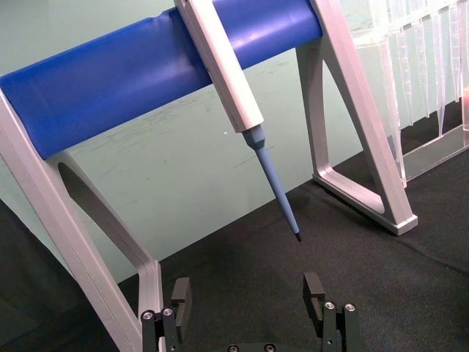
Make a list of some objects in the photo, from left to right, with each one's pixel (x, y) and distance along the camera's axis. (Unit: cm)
1. white pipette: [211, 40], 21.4 cm
2. clear plastic tube: [394, 142], 33.4 cm
3. clear plastic tube: [437, 28], 38.7 cm
4. clear plastic tube: [454, 16], 33.9 cm

